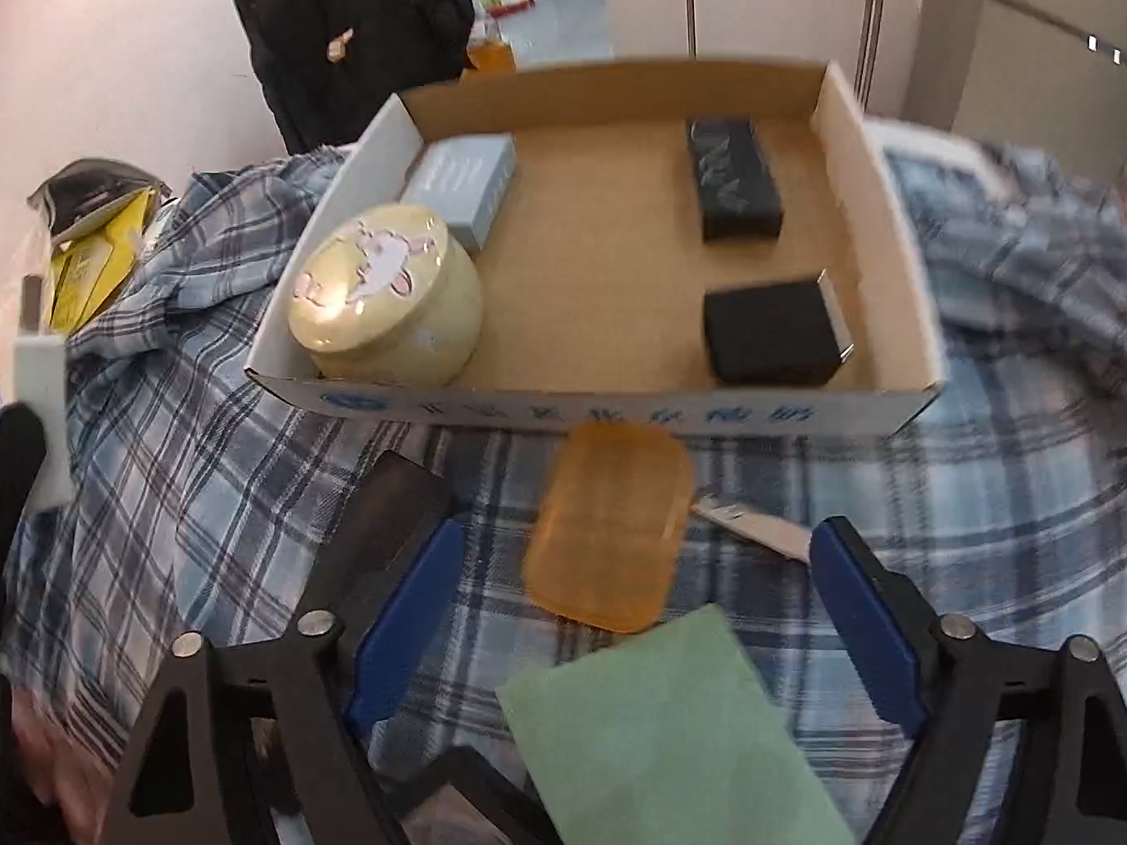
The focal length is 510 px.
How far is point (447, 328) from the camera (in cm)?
16.3
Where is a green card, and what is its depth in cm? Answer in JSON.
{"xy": [673, 782], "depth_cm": 10.1}
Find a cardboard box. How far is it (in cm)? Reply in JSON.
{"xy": [595, 264], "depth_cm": 20.3}
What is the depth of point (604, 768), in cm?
10.3
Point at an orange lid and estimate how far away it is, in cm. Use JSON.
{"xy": [604, 545], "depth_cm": 13.6}
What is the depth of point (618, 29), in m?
1.289
